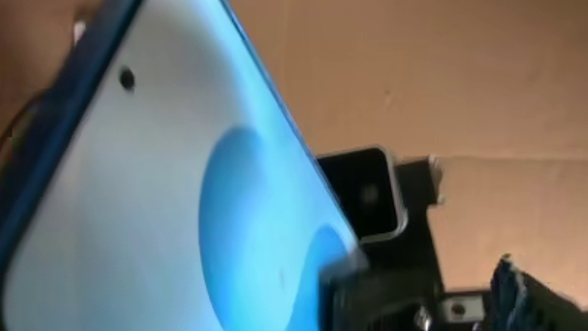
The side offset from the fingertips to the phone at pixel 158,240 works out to 24 millimetres to the left.
